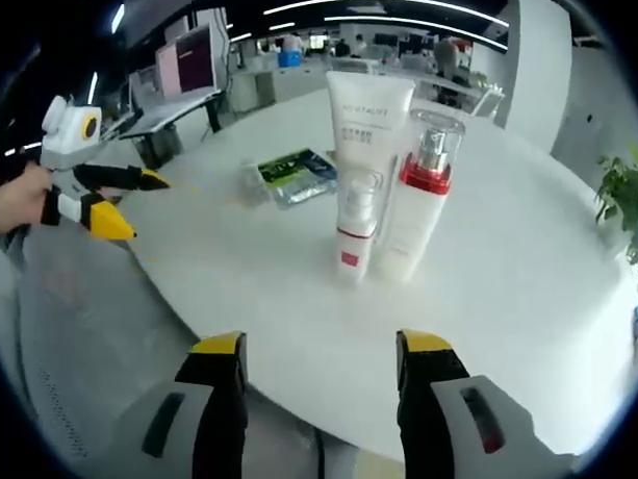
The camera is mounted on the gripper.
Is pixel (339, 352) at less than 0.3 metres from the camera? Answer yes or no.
yes
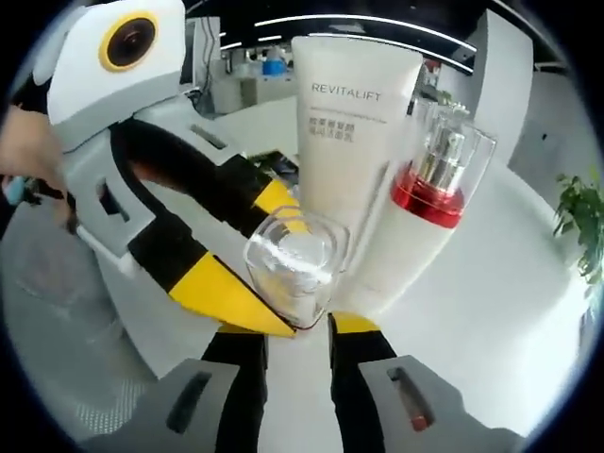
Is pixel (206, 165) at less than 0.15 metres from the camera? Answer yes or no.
yes
